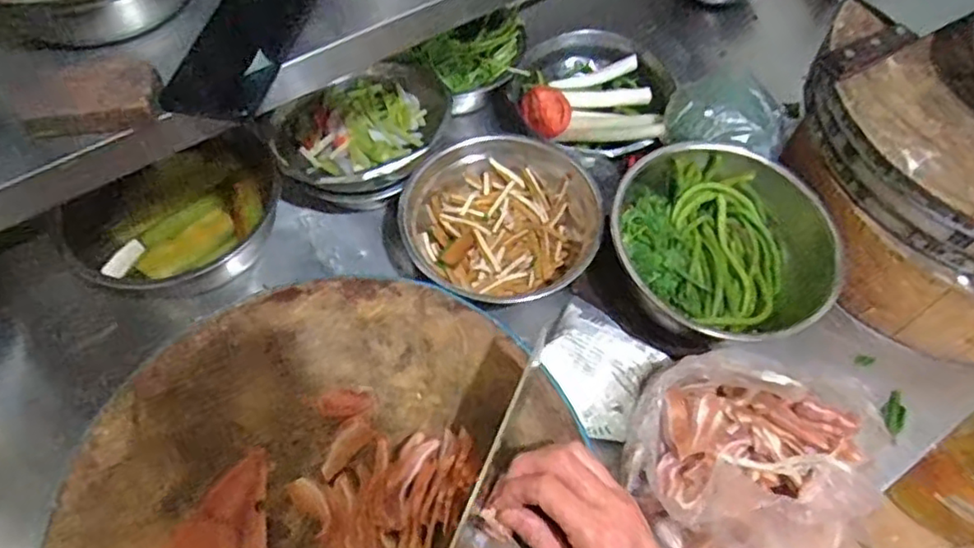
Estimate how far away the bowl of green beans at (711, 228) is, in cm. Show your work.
Edges: (611, 240), (840, 240)
Actual size ≈ 24.6 cm
Apparent size = 840 − 611 = 229 px
Focal length ≈ 650 px
Distance = focal length × actual size ÷ apparent size = 650 × 24.6 ÷ 229 = 69.8 cm
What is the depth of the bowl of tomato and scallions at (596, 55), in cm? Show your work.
Edges: (523, 53), (652, 143)
Actual size ≈ 20.1 cm
Apparent size = √((652 − 523)² + (143 − 53)²) = 157 px
Distance = focal length × actual size ÷ apparent size = 650 × 20.1 ÷ 157 = 83.2 cm
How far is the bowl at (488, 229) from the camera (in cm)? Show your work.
Edges: (397, 219), (603, 219)
Actual size ≈ 23.1 cm
Apparent size = 603 − 397 = 206 px
Distance = focal length × actual size ÷ apparent size = 650 × 23.1 ÷ 206 = 72.9 cm
